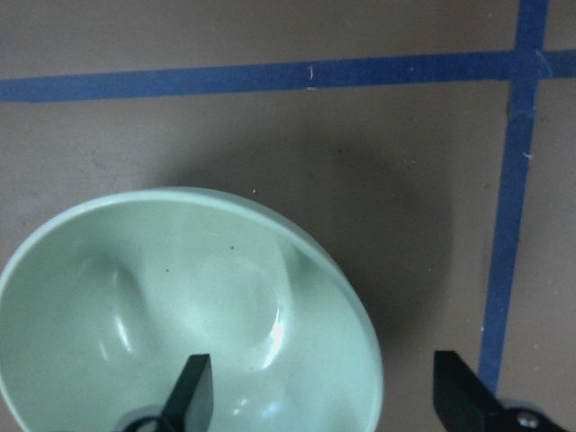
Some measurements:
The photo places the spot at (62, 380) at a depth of 16.8 cm.
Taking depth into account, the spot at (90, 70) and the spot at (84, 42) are 1.0 cm apart.
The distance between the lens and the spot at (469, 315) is 18.5 cm.
